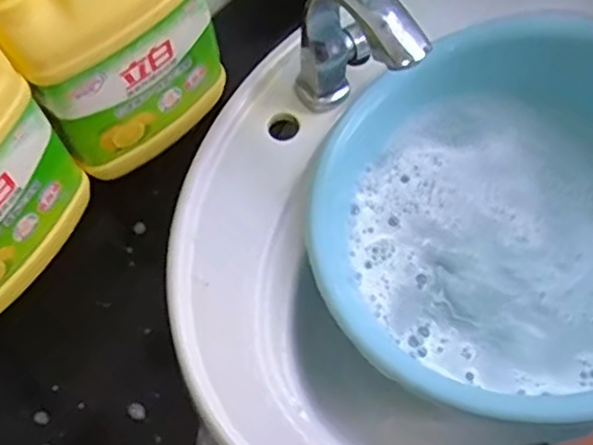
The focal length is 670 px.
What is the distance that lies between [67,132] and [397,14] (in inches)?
9.86

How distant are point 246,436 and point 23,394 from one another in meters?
0.171

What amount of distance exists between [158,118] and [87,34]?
0.108 m

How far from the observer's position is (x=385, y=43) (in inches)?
17.61

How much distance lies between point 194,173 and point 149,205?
47mm

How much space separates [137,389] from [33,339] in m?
0.089

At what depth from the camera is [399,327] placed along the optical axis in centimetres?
52.6

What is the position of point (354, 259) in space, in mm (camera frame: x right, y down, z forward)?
(48, 30, 548)

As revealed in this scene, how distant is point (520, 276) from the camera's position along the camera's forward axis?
542 millimetres

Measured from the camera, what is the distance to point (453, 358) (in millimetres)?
516

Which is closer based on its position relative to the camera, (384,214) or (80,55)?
(80,55)

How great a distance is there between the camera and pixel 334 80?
56.8cm

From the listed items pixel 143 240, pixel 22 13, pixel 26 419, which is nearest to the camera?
pixel 22 13

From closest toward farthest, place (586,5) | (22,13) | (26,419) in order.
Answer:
(22,13) < (26,419) < (586,5)

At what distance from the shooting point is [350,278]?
0.539m

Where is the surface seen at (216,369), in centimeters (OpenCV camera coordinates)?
(-6.0, 10.9, 49.8)

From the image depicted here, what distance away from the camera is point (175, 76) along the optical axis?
20.20 inches

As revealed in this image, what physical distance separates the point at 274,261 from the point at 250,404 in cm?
11.1

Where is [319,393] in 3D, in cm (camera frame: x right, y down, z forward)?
(1.9, 14.2, 55.5)

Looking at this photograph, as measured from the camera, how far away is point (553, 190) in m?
0.574

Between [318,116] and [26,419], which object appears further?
[318,116]

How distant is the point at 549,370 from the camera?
50.7cm
